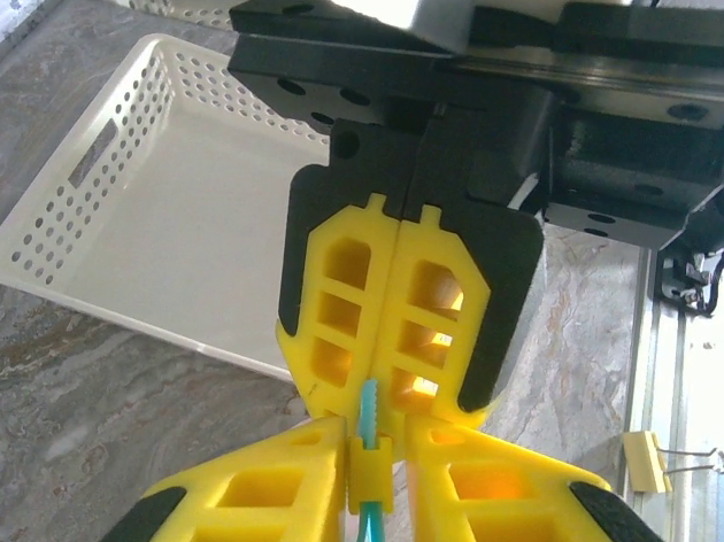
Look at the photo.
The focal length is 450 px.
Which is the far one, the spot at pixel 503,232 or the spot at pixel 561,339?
the spot at pixel 561,339
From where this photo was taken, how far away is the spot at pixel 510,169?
7.6 centimetres
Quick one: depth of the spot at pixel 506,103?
7.6 centimetres
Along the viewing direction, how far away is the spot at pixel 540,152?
7.9 centimetres
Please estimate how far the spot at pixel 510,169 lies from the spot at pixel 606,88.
2.1 centimetres
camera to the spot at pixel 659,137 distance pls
8.5 centimetres
